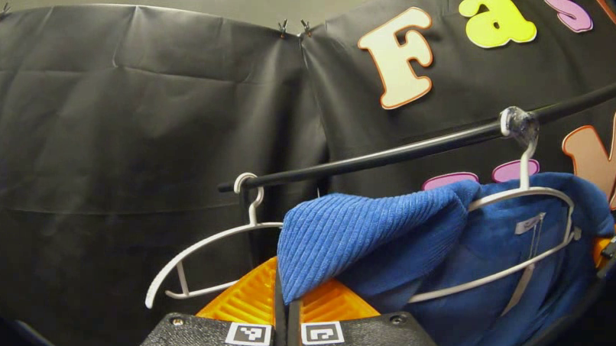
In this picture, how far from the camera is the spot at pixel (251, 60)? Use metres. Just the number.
0.600

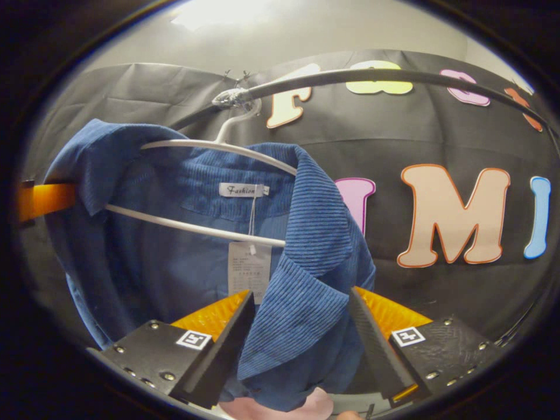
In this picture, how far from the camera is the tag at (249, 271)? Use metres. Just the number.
0.199

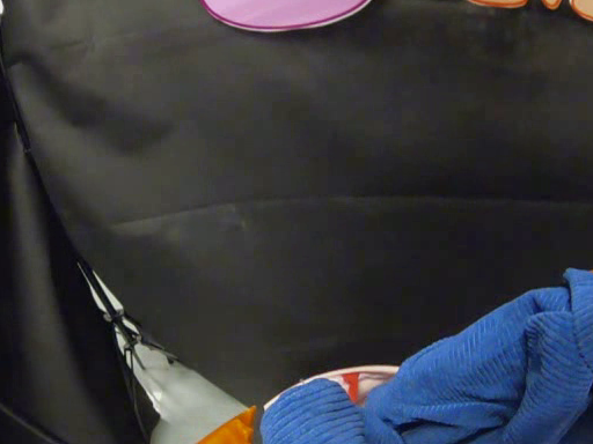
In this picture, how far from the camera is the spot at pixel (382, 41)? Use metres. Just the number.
0.448

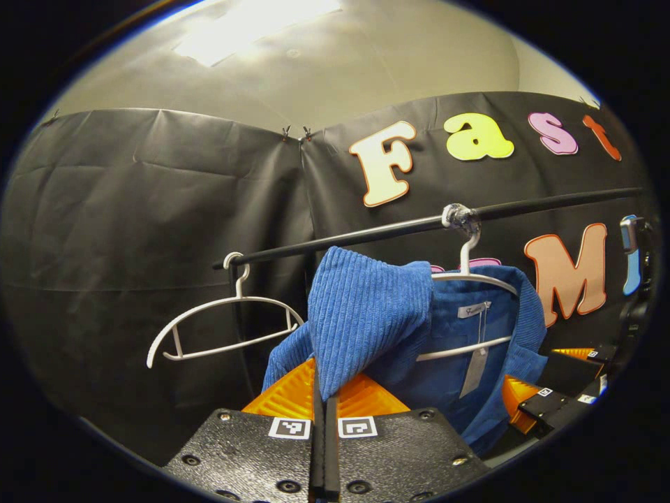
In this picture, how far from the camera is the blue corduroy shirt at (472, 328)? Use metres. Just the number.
0.193

